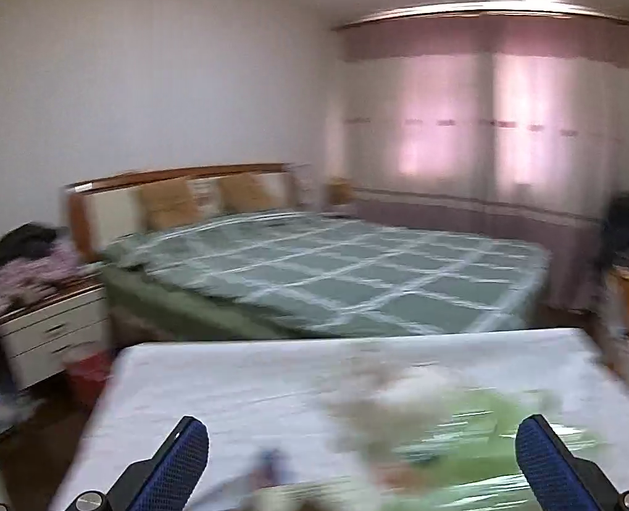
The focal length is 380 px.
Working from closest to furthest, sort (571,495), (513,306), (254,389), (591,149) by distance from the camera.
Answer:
(571,495)
(254,389)
(513,306)
(591,149)

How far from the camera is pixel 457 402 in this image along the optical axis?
0.280m

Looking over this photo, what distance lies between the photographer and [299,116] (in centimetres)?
335.5

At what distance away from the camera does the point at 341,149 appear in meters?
3.672

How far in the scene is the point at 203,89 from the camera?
100.60 inches

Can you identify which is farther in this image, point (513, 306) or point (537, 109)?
point (537, 109)

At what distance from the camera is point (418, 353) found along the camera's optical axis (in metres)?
0.427

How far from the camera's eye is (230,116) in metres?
2.790

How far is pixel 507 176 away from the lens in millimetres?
2768

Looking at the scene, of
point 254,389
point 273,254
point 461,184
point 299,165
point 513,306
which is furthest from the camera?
point 299,165

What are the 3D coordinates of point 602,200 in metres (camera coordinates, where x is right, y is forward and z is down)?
(2.168, 2.289, -0.523)

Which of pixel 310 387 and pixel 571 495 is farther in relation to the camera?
pixel 310 387

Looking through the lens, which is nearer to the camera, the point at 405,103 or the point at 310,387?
the point at 310,387

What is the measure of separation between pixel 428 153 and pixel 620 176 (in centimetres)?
165.5

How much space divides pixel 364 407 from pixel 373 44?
3744mm

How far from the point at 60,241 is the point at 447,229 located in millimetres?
2859

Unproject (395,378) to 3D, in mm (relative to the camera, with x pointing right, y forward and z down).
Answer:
(76, 337, 115)

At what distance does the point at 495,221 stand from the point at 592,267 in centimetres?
94.6

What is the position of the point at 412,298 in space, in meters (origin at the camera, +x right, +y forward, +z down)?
(0.315, 1.197, 0.136)

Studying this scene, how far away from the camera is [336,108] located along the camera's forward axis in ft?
11.942

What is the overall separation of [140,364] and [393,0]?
3.567 meters

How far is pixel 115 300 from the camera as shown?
1699 millimetres

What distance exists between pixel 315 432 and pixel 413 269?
1.308 m
